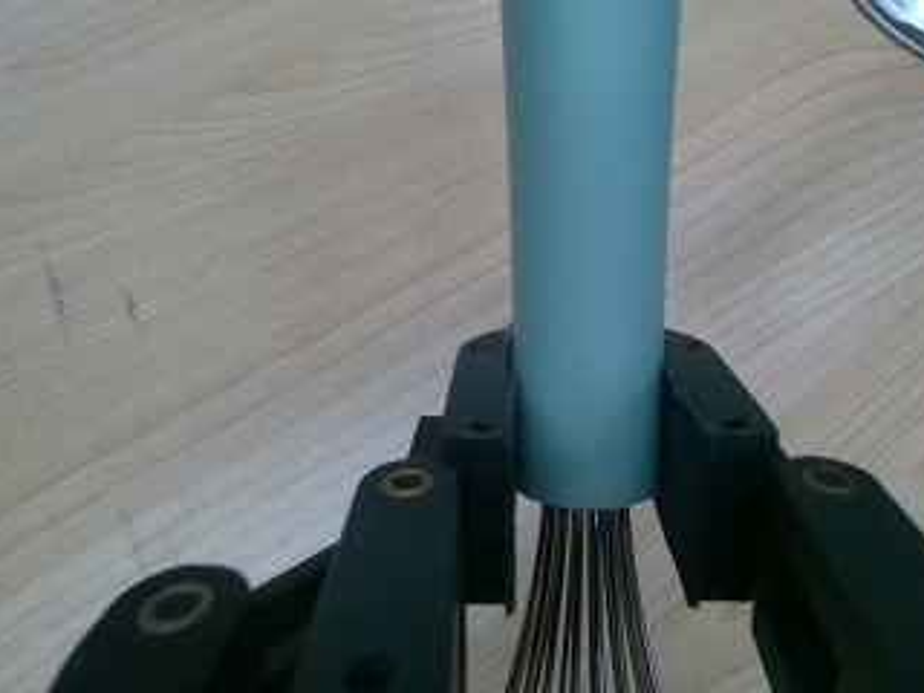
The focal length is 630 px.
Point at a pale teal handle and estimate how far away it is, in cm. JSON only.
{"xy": [593, 50], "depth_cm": 7.6}
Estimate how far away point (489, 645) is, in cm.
16.6
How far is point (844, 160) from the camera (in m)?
0.22
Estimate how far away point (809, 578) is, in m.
0.06
